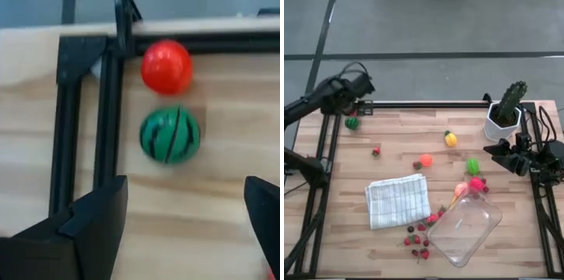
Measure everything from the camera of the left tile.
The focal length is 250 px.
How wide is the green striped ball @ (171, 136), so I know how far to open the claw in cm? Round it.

Approximately 6 centimeters

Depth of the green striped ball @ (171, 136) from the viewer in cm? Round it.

Approximately 23 centimeters

